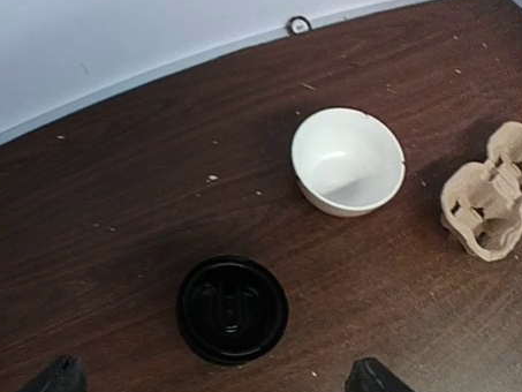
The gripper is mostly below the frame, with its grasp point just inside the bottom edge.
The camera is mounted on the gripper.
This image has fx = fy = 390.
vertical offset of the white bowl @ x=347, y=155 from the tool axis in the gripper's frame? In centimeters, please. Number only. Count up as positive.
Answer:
-5.8
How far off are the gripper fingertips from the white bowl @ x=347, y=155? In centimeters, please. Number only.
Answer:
36.5
